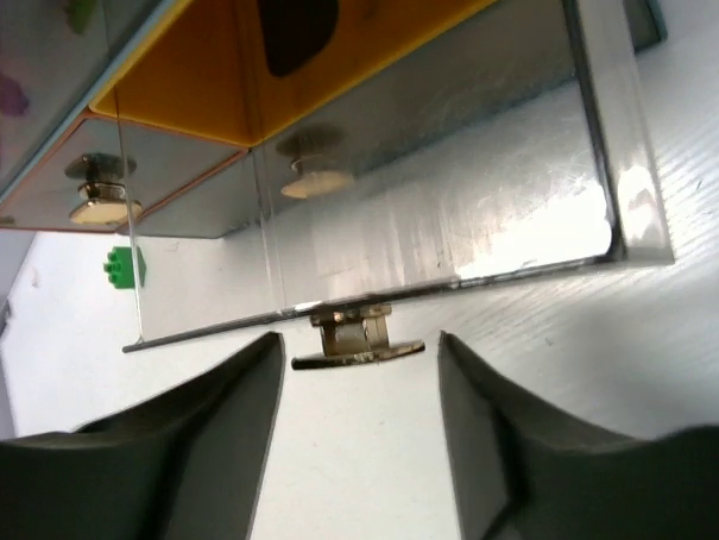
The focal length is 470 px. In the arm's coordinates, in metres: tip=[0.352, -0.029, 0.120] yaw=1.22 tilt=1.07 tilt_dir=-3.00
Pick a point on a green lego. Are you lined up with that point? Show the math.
Green lego: pixel (117, 267)
Where the gripper would land if it went straight down: (507, 325)
Error right in the image ≈ -0.415 m
Error up in the image ≈ 0.037 m
Image right, in the arm's axes = (cos(yaw), sin(yaw)) = (cos(1.22), sin(1.22)) = (0.344, 0.939)
Image up, in the arm's axes = (-sin(yaw), cos(yaw)) = (-0.939, 0.344)
Move = error right × image right + error up × image up = -0.415 × (0.344, 0.939) + 0.037 × (-0.939, 0.344) = (-0.178, -0.377) m
Goal = tip + move = (0.352, -0.029) + (-0.178, -0.377) = (0.174, -0.406) m
Length of the move = √((-0.178)² + (-0.377)²) = 0.417 m
Lined up (within 0.02 m)? 0.417 ≥ 0.02, so no
